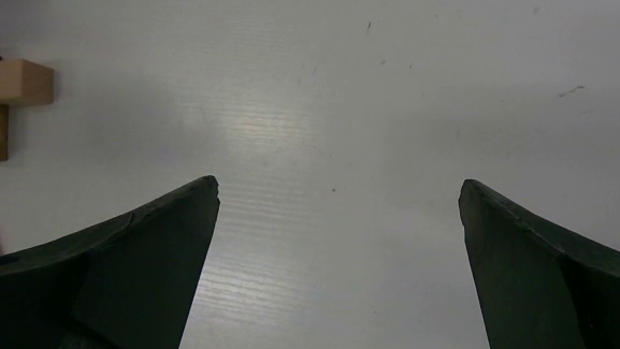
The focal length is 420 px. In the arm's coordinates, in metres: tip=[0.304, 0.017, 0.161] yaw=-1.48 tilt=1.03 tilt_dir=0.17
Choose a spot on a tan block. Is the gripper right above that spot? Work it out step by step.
Tan block: at (25, 78)
Where the gripper would land: (374, 192)
Offset right in the picture ≈ -0.260 m
Offset up in the picture ≈ 0.083 m
Picture right, in the arm's axes = (cos(yaw), sin(yaw)) = (cos(-1.48), sin(-1.48)) = (0.091, -0.996)
Picture up, in the arm's axes = (-sin(yaw), cos(yaw)) = (0.996, 0.091)
Move = offset right · picture right + offset up · picture up = -0.260 · (0.091, -0.996) + 0.083 · (0.996, 0.091) = (0.059, 0.267) m
Goal = tip + move = (0.304, 0.017) + (0.059, 0.267) = (0.363, 0.284) m
Length of the move = √(0.059² + 0.267²) = 0.273 m
Lined up (within 0.02 m)? 0.273 ≥ 0.02, so no
